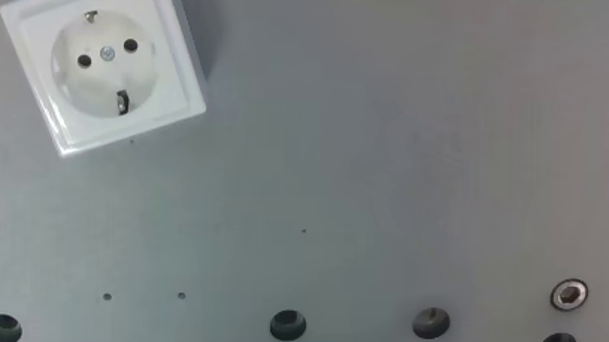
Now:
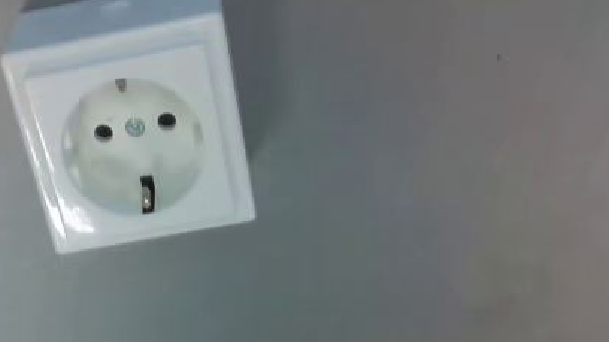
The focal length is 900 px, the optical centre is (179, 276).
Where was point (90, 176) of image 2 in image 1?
[77, 94]
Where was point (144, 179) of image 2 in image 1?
[119, 93]
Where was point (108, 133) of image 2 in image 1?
[88, 61]
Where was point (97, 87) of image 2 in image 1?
[73, 21]
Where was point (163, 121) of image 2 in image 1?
[128, 46]
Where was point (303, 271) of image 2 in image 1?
[263, 163]
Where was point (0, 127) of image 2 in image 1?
[9, 73]
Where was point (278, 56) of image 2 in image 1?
out of view
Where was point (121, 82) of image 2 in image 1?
[89, 15]
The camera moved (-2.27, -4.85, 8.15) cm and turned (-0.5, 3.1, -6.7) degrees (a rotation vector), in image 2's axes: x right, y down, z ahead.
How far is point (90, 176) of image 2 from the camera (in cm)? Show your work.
In image 1: (77, 94)
Lens distortion: small
Corrected for the turn = (77, 94) rotated by (0.5, -3.1, 6.7) degrees = (50, 71)
Parallax in y = 71 - 176 = -105 px
Pixels from centre = 71 - 276 = -205 px
Depth = (focal length * move down - pixels from centre * move ahead) / parallax = (900 * (-4.85) - (-205) * 8.15) / (-105) = (-4365 - (-1670.75)) / (-105) = -2694.25 / (-105) = 25.7 cm
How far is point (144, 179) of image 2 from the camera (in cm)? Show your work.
In image 1: (119, 93)
Lens distortion: small
Corrected for the turn = (119, 93) rotated by (0.5, -3.1, 6.7) degrees = (92, 75)
Parallax in y = 75 - 179 = -104 px
Pixels from centre = 75 - 276 = -201 px
Depth = (focal length * move down - pixels from centre * move ahead) / parallax = (900 * (-4.85) - (-201) * 8.15) / (-104) = (-4365 - (-1638.15)) / (-104) = -2726.85 / (-104) = 26.2 cm
